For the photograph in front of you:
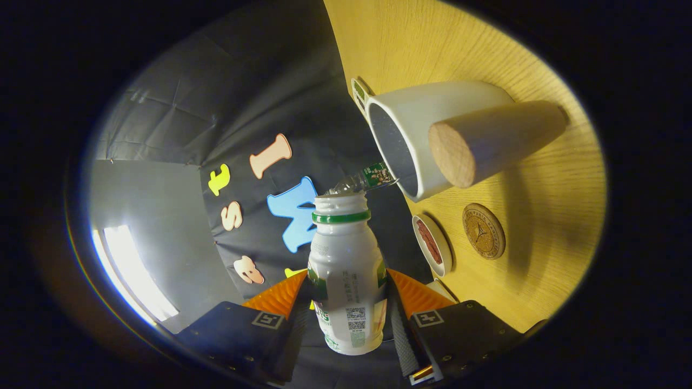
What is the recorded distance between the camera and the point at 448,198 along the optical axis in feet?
0.822

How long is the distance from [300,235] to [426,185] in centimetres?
77.6

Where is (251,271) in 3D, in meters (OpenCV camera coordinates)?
(-0.595, 0.471, 0.840)

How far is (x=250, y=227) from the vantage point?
0.821 metres

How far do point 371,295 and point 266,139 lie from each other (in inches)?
35.61

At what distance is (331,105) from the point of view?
695mm

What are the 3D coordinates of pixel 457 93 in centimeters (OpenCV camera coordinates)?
(6.2, -7.4, 7.2)

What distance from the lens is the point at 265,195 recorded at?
0.800m

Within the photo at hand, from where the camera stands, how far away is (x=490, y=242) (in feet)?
0.523

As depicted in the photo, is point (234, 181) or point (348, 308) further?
point (234, 181)

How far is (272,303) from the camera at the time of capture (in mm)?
79

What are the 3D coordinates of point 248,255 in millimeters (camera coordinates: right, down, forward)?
(-586, 352, 836)

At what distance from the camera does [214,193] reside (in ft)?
2.745

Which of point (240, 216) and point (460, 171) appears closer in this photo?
point (460, 171)

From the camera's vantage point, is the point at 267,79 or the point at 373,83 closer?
the point at 373,83

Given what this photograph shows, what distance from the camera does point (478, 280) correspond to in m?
0.212

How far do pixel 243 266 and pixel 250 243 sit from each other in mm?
199

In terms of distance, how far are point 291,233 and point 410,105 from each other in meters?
0.816

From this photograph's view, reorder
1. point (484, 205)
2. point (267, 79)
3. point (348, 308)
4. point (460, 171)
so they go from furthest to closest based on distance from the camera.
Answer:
point (267, 79), point (484, 205), point (348, 308), point (460, 171)

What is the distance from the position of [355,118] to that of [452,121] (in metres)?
0.770

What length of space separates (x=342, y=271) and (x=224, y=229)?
107.5cm

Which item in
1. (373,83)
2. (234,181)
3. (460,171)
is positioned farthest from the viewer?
(234,181)

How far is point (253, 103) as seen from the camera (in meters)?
0.651
